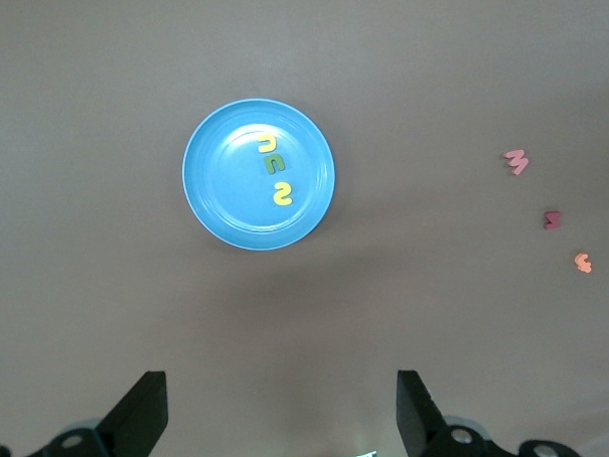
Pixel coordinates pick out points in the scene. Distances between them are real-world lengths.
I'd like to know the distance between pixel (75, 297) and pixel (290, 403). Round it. 36 cm.
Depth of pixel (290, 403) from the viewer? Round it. 62 cm.
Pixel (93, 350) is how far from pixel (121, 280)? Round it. 12 cm.
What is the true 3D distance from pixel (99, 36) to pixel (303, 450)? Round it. 67 cm.
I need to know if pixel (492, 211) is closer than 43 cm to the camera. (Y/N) N.
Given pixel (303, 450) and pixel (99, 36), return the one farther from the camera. Pixel (303, 450).
